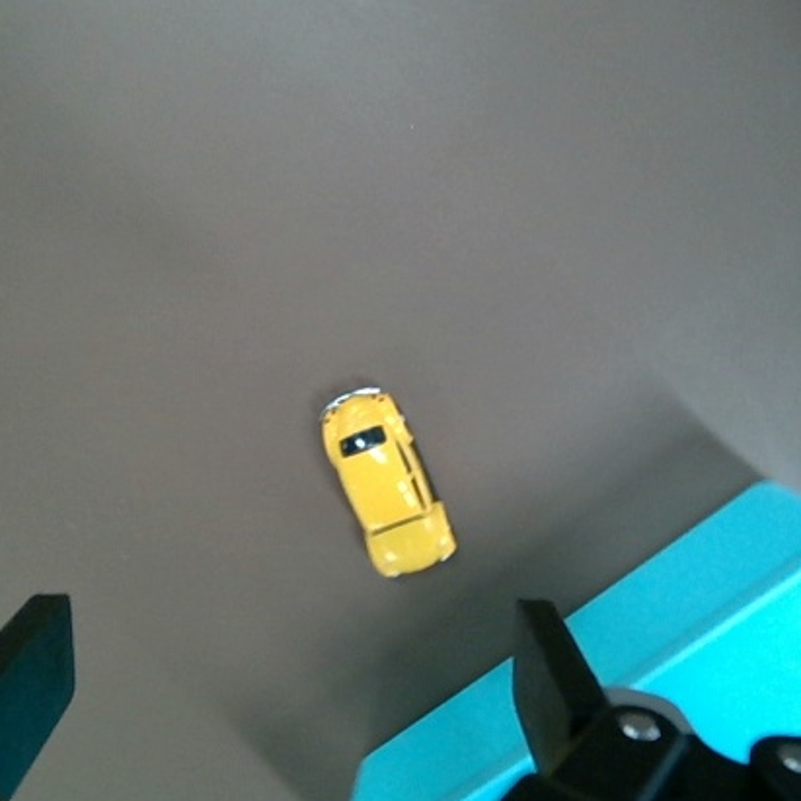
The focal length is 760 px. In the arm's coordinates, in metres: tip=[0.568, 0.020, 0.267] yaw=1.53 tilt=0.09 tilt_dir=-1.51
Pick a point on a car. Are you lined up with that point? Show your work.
Car: at (384, 482)
Going straight down, the gripper lands at: (366, 390)
Gap right in the image ≈ 0.011 m
Gap up in the image ≈ -0.045 m
Image right, in the arm's axes = (cos(yaw), sin(yaw)) = (cos(1.53), sin(1.53)) = (0.041, 0.999)
Image up, in the arm's axes = (-sin(yaw), cos(yaw)) = (-0.999, 0.041)
Move = gap right · image right + gap up · image up = 0.011 · (0.041, 0.999) + (-0.045) · (-0.999, 0.041) = (0.045, 0.009) m
Target = tip + move = (0.568, 0.020) + (0.045, 0.009) = (0.613, 0.029) m
Distance to move = √(0.045² + 0.009²) = 0.046 m
Lined up (within 0.02 m)? 0.046 ≥ 0.02, so no
